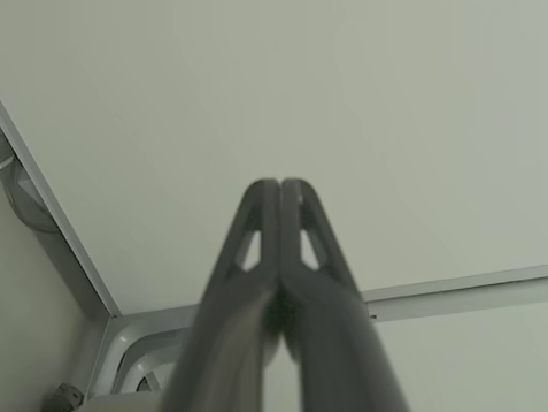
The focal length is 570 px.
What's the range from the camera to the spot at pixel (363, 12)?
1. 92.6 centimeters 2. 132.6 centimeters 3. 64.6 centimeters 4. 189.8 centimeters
3
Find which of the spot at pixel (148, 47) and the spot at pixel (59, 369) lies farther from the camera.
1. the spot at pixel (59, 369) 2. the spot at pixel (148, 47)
1
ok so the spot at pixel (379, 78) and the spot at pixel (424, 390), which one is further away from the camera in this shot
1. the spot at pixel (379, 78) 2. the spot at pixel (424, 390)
2
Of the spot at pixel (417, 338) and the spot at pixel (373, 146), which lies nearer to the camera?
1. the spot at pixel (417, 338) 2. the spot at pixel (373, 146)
2
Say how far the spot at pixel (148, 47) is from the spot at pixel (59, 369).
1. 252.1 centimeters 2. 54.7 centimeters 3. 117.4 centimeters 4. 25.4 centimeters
2
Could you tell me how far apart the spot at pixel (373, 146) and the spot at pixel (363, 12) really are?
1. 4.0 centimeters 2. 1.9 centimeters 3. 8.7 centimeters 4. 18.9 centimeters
4
